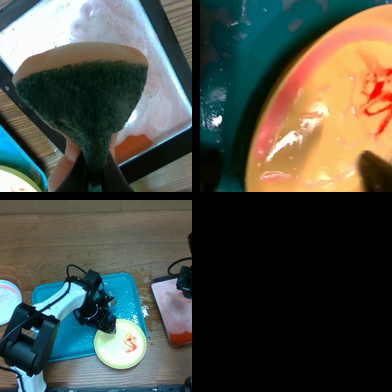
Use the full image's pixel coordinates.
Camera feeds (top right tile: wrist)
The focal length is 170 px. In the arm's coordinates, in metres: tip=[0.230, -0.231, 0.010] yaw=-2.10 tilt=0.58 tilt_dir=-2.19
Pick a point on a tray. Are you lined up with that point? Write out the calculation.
Tray: pixel (252, 63)
Spot straight below the gripper: (276, 142)
Gap right in the picture: about -0.006 m
Gap up in the picture: about 0.048 m
Picture right, in the arm's axes = (cos(yaw), sin(yaw)) = (cos(-2.10), sin(-2.10)) = (-0.505, -0.863)
Picture up, in the arm's axes = (-sin(yaw), cos(yaw)) = (0.863, -0.505)
Move = gap right * picture right + gap up * picture up = -0.006 * (-0.505, -0.863) + 0.048 * (0.863, -0.505) = (0.044, -0.019) m
Goal = tip + move = (0.230, -0.231) + (0.044, -0.019) = (0.274, -0.250) m
Length of the move = sqrt(0.044^2 + (-0.019)^2) = 0.048 m
Lined up (within 0.02 m)? 0.048 >= 0.02, so no
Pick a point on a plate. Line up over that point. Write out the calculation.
Plate: pixel (348, 106)
Spot straight below the gripper: (276, 142)
Gap right in the picture: about 0.060 m
Gap up in the picture: about 0.007 m
Picture right, in the arm's axes = (cos(yaw), sin(yaw)) = (cos(-2.10), sin(-2.10)) = (-0.505, -0.863)
Picture up, in the arm's axes = (-sin(yaw), cos(yaw)) = (0.863, -0.505)
Move = gap right * picture right + gap up * picture up = 0.060 * (-0.505, -0.863) + 0.007 * (0.863, -0.505) = (-0.024, -0.055) m
Goal = tip + move = (0.230, -0.231) + (-0.024, -0.055) = (0.206, -0.286) m
Length of the move = sqrt((-0.024)^2 + (-0.055)^2) = 0.060 m
Lined up to begin with (within 0.02 m)? 0.060 >= 0.02, so no
